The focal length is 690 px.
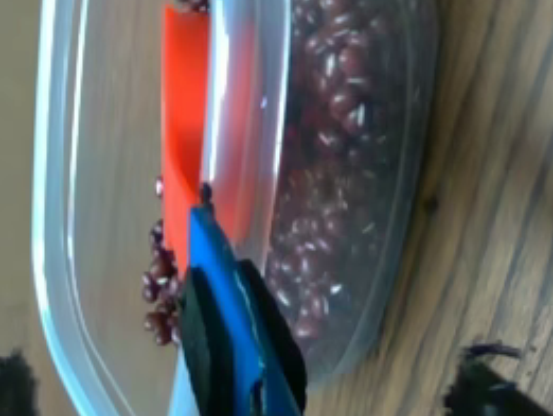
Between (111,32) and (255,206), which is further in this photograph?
(111,32)

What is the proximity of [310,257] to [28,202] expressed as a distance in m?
0.404

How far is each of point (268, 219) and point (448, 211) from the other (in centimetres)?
6.7

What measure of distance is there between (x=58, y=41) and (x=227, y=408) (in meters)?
0.153

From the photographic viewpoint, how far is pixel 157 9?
0.703ft

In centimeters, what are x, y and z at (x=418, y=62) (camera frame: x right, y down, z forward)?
(3.4, -3.5, 16.4)

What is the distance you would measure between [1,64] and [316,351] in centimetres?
37.8

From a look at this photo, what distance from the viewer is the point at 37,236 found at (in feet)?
0.743

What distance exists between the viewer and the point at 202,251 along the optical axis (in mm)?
105

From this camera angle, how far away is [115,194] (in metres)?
0.230

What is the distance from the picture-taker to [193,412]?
14.6cm

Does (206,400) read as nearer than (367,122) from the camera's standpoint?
Yes

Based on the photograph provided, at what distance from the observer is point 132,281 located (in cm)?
23.9

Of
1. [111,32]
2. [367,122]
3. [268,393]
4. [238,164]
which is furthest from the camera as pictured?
[111,32]

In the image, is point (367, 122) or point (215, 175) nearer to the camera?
point (215, 175)

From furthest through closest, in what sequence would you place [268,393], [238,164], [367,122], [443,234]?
[443,234] > [367,122] > [238,164] > [268,393]

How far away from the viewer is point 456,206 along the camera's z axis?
0.582ft

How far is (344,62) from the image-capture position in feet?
0.502

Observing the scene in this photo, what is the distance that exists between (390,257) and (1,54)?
378 millimetres

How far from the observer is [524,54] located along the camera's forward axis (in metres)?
0.156

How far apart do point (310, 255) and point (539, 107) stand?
6.3 centimetres

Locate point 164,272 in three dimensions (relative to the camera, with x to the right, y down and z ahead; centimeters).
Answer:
(-3.8, 2.1, 23.4)

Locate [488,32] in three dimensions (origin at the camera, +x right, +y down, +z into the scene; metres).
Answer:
(0.050, -0.042, 0.163)
